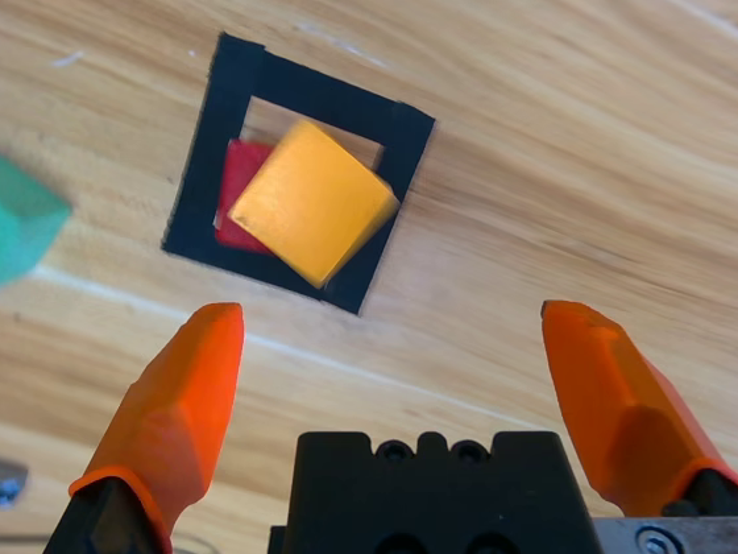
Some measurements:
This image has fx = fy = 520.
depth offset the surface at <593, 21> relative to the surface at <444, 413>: -4.8 cm
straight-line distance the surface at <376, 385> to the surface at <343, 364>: 2.1 cm
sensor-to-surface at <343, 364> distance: 27.0 cm
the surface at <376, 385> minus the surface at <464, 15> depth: 4.5 cm
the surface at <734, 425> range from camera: 29.3 cm
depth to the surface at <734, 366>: 28.2 cm
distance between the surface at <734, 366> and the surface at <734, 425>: 3.9 cm
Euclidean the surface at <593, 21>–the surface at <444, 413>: 20.4 cm
